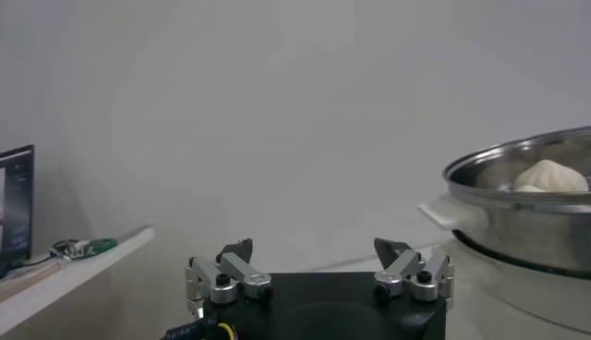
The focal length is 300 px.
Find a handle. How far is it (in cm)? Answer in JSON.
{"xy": [452, 213], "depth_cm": 32.4}
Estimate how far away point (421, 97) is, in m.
0.634
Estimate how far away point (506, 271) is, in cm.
29.8
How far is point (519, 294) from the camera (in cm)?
29.6
